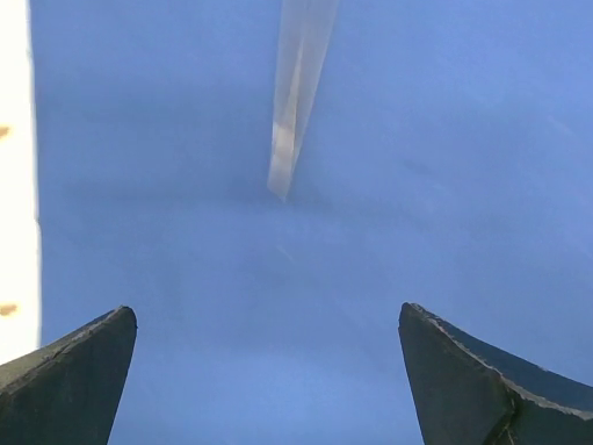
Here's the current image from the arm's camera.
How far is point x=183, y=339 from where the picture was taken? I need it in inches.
11

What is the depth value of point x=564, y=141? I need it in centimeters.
24

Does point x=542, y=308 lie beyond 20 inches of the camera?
No

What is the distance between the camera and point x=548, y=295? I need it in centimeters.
25

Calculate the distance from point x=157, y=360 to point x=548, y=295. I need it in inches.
9

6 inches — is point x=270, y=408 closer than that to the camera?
No

